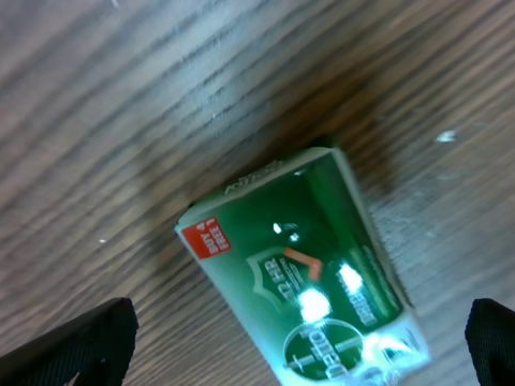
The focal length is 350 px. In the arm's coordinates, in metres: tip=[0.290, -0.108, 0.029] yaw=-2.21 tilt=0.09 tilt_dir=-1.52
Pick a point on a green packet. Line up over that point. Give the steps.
Green packet: pixel (279, 237)
Where the gripper would land: (293, 297)
Error right in the image ≈ -0.004 m
Error up in the image ≈ 0.019 m
Image right, in the arm's axes = (cos(yaw), sin(yaw)) = (cos(-2.21), sin(-2.21)) = (-0.597, -0.803)
Image up, in the arm's axes = (-sin(yaw), cos(yaw)) = (0.803, -0.597)
Move = error right · image right + error up · image up = -0.004 · (-0.597, -0.803) + 0.019 · (0.803, -0.597) = (0.018, -0.008) m
Goal = tip + move = (0.290, -0.108) + (0.018, -0.008) = (0.308, -0.116) m
Distance to move = √(0.018² + (-0.008)²) = 0.01970 m
Lined up before the move (within 0.02 m)? 0.01970 < 0.02, so yes
